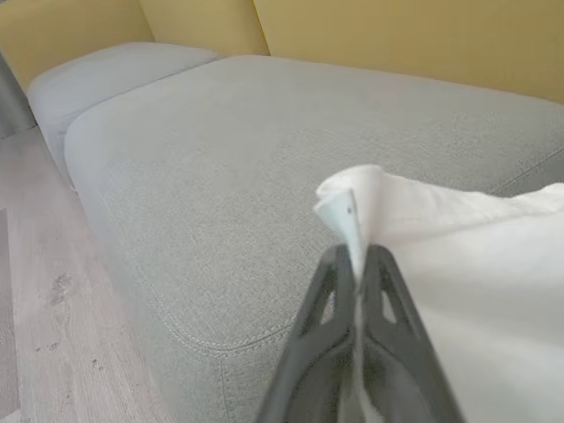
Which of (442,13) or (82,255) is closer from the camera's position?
(442,13)

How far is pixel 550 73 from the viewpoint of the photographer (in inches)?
24.34

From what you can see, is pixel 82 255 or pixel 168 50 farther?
pixel 168 50

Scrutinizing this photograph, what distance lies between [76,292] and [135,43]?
52.97 inches

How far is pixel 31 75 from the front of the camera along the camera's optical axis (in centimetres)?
246.8

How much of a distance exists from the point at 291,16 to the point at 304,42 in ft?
0.225

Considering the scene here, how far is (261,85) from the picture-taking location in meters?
0.936

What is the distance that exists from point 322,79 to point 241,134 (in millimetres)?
248

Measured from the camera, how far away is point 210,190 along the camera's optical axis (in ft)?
1.938

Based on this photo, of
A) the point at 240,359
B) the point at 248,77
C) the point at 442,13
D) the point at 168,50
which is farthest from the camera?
the point at 168,50

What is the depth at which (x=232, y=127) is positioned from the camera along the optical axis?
74.6cm

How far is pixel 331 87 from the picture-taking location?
2.649 ft

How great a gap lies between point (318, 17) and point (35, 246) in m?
1.058

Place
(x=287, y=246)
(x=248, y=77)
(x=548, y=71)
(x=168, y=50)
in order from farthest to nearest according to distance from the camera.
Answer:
(x=168, y=50) > (x=248, y=77) > (x=548, y=71) > (x=287, y=246)

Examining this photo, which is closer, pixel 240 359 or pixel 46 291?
pixel 240 359

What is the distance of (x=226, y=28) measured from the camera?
153.4 centimetres

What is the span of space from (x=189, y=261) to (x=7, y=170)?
2.212 meters

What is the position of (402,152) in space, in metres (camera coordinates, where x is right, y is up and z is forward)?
(0.133, 0.065, 0.529)

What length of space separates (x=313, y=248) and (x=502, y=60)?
45.5 centimetres

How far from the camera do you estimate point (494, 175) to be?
472 mm

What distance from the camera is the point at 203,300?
44.4cm

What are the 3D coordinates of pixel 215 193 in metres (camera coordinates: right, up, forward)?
(-0.074, 0.020, 0.578)

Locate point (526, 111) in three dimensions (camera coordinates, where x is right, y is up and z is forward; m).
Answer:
(0.296, 0.122, 0.559)
